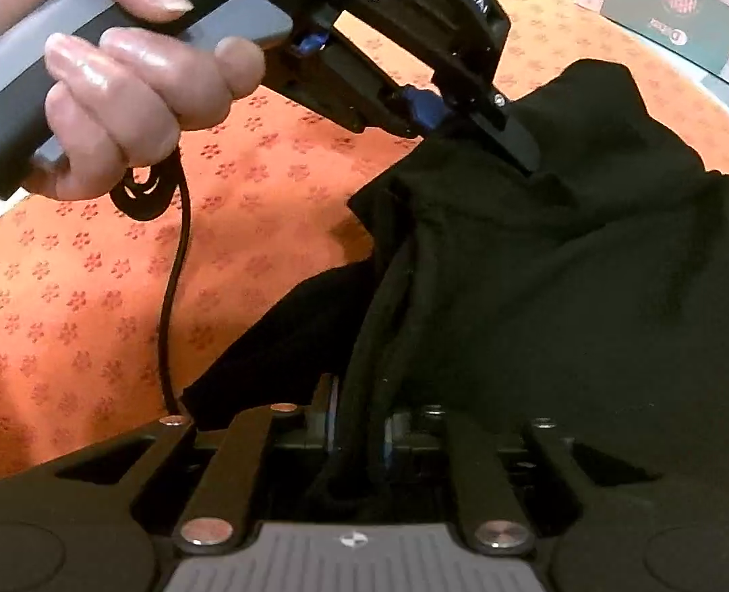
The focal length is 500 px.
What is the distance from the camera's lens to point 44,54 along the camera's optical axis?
104 mm

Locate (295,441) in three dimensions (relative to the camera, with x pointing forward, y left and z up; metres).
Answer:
(0.092, 0.013, -0.028)

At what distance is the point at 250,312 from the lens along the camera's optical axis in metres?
0.225

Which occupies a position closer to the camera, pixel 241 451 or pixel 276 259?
pixel 241 451

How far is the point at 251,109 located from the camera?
275 millimetres

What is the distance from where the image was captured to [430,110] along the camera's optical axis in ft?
0.658

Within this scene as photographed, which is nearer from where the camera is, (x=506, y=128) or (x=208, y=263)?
(x=506, y=128)

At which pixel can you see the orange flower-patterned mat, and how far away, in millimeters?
(52, 294), 228 millimeters

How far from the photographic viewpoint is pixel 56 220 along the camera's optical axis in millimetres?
247

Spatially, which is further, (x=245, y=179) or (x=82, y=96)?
(x=245, y=179)

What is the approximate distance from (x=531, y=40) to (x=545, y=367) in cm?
23.7

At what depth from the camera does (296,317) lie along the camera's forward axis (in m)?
0.211

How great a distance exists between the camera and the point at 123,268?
23.4 cm

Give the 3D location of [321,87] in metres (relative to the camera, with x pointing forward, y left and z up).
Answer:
(0.203, 0.019, 0.090)

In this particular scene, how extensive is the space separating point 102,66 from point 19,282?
18.0 cm

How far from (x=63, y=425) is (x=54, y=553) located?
19.0 cm

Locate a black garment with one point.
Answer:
[605,294]

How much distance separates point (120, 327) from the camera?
8.71 inches
